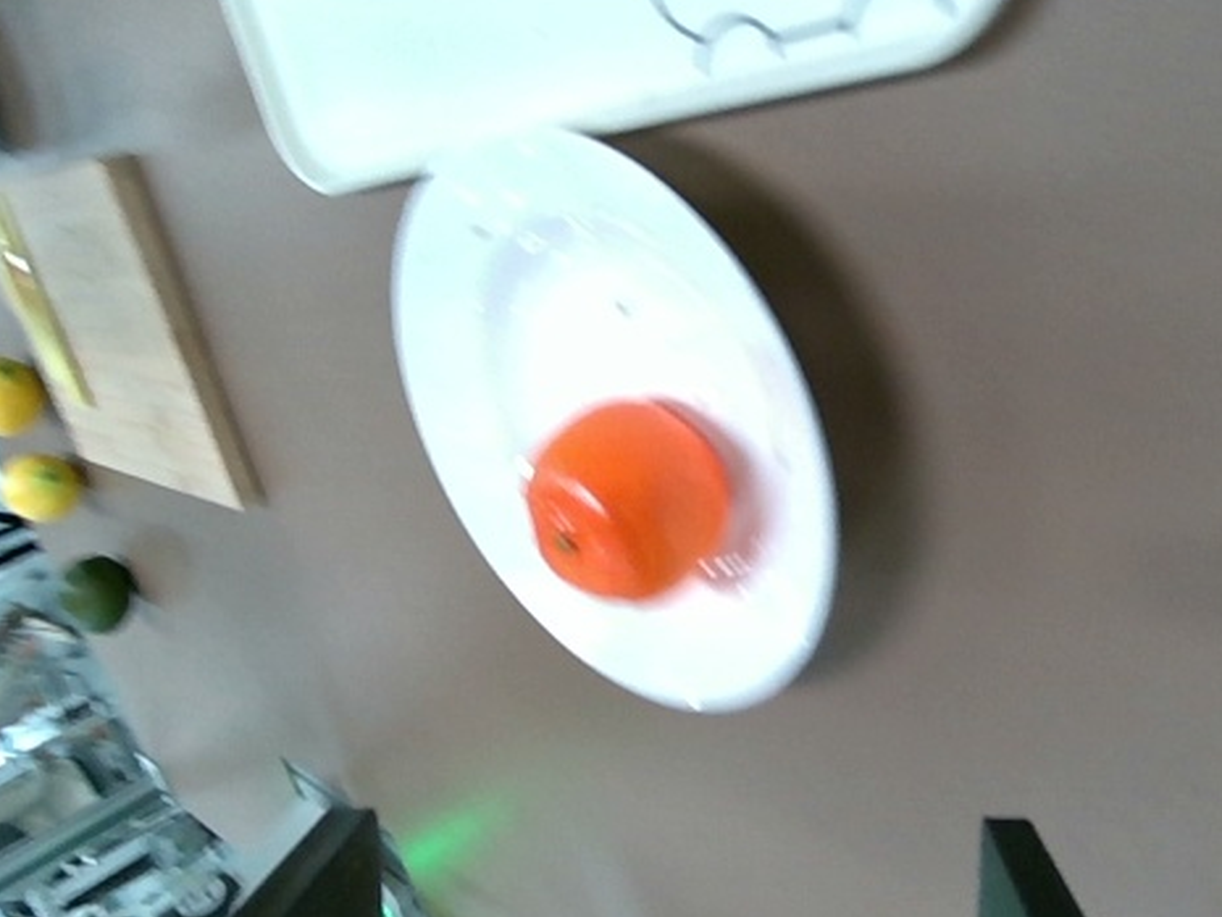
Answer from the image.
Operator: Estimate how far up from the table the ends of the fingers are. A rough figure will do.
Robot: The fingertips are 17 cm off the table.
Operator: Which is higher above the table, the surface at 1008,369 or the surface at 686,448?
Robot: The one that's higher is the surface at 686,448.
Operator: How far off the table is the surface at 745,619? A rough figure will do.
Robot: Measured up from the table, the surface at 745,619 is at 3 cm.
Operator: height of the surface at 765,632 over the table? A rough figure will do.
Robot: Relative to the table, the height of the surface at 765,632 is 3 cm.
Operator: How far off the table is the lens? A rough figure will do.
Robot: The camera is 25 cm above the table.
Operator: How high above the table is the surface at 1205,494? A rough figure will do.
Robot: Relative to the table, the height of the surface at 1205,494 is 0 cm.
